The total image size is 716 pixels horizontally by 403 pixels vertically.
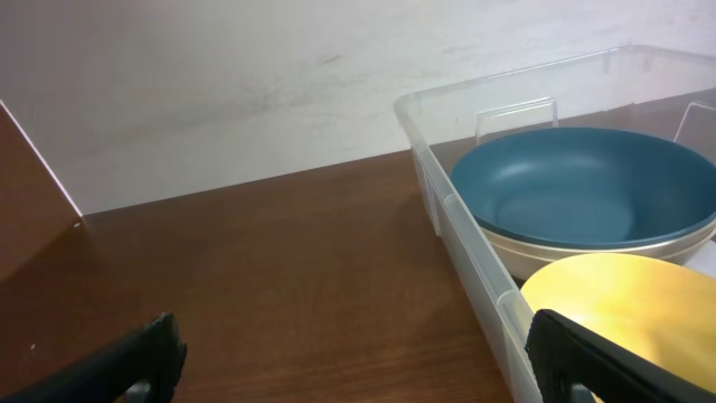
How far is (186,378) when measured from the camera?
1.004 feet

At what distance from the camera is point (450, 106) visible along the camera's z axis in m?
0.413

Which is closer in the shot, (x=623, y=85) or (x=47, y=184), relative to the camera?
(x=623, y=85)

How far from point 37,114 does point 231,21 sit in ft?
1.182

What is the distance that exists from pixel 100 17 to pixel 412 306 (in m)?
0.588

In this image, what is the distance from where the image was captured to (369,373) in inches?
10.87

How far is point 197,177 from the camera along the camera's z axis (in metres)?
0.641

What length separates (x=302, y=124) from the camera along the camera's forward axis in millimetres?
601

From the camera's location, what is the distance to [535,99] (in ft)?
1.338

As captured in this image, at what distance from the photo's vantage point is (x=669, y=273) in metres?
0.217

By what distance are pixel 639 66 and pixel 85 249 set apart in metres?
0.779

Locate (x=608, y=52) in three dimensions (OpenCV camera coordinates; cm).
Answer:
(26.9, -16.3, 39.0)

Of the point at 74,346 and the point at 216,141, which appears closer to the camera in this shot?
the point at 74,346

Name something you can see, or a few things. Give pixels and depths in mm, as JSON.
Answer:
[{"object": "cream dish", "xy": [593, 249], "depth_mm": 239}]

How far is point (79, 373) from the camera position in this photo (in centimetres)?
6.3

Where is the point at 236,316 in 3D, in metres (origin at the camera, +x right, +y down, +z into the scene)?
(-0.122, 0.113, 0.359)

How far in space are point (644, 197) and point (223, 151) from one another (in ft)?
1.894

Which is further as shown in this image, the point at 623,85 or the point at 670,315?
the point at 623,85
